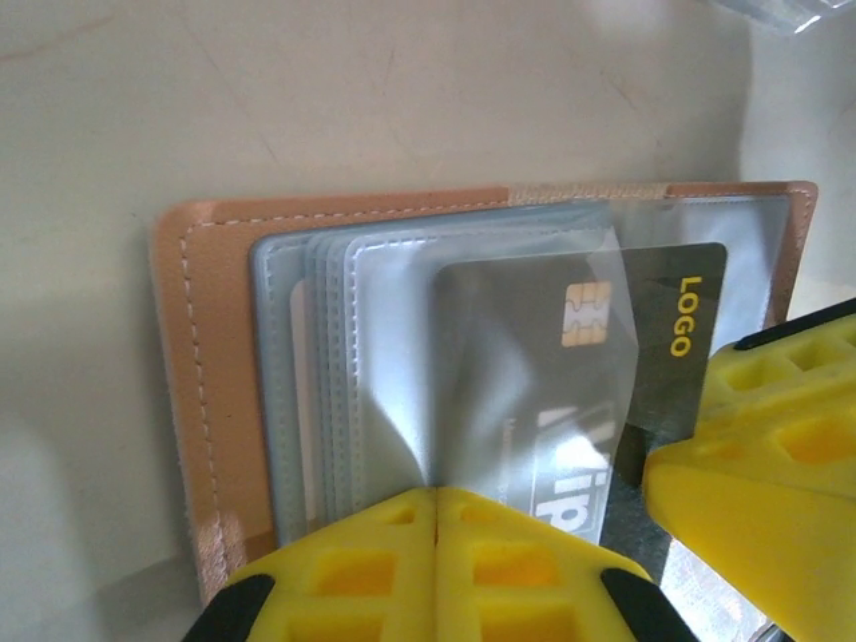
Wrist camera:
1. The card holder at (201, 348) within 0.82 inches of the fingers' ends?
no
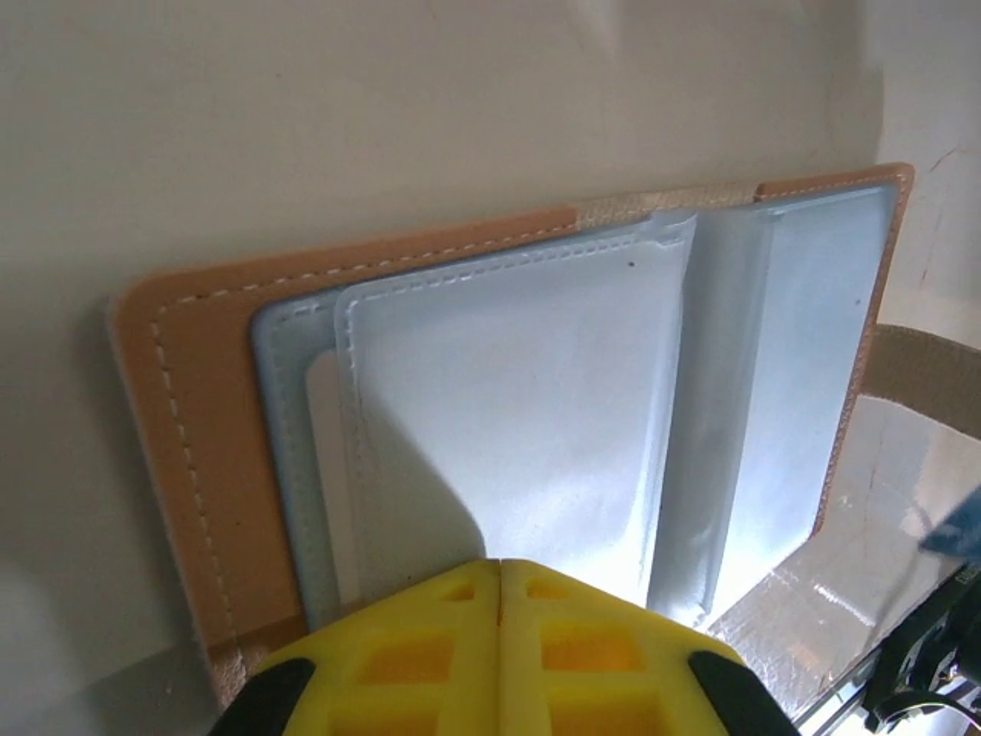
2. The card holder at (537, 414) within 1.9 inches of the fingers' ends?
yes
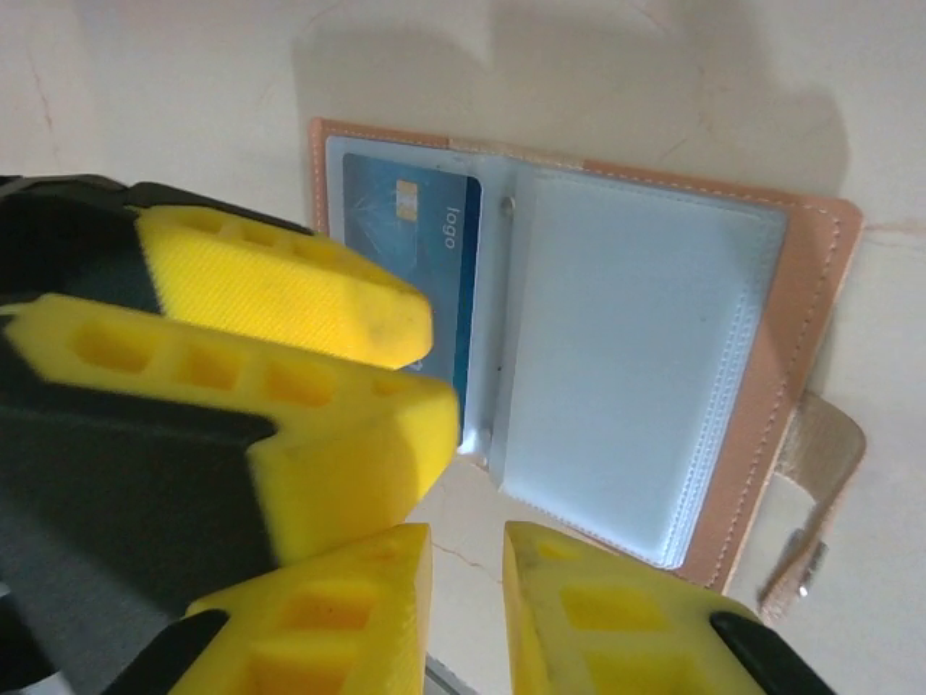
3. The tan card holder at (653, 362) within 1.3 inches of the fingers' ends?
no
